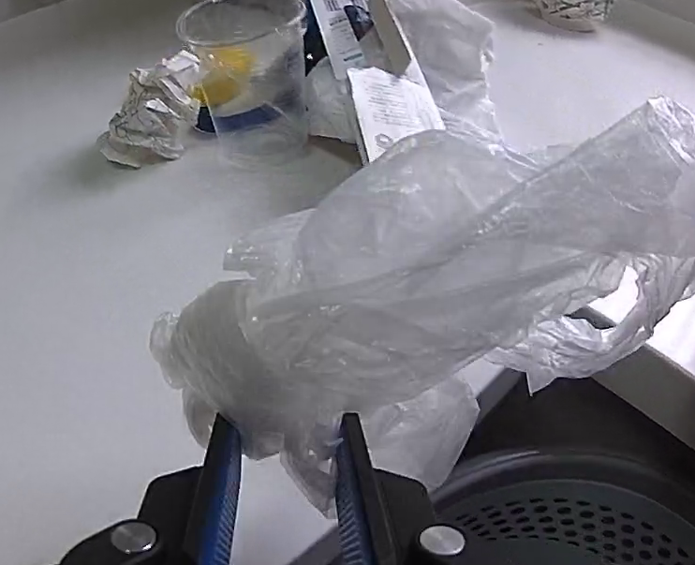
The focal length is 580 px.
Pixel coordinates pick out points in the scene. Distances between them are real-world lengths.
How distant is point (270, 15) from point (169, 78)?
0.068 m

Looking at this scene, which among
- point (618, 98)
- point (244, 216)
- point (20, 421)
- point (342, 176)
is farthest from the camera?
point (618, 98)

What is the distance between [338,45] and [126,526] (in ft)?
0.999

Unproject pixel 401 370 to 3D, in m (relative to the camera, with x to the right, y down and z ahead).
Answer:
(0.010, 0.017, 0.108)

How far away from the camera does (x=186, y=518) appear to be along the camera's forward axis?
0.273 ft

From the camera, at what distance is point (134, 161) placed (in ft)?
1.070

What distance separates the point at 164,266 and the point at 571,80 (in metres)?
0.406

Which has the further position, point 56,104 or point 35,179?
point 56,104

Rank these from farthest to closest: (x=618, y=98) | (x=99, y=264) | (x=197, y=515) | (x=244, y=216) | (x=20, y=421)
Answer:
1. (x=618, y=98)
2. (x=244, y=216)
3. (x=99, y=264)
4. (x=20, y=421)
5. (x=197, y=515)

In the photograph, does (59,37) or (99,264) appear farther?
(59,37)

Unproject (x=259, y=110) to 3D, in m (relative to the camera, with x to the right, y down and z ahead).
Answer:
(-0.047, -0.095, 0.303)

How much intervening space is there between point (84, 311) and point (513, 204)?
0.655 feet

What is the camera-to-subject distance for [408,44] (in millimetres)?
334

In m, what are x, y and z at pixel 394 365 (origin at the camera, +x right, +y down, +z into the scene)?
(0.009, 0.016, 0.108)

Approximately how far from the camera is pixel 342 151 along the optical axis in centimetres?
35.0

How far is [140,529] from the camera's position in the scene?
76 mm

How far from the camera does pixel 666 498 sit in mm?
258

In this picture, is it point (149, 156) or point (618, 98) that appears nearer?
point (149, 156)

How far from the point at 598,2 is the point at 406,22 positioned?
0.369 m

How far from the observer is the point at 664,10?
62.3 cm

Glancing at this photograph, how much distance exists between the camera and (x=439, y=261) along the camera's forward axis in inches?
4.19

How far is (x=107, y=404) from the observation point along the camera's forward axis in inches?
7.98

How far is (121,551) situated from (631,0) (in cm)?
83.1
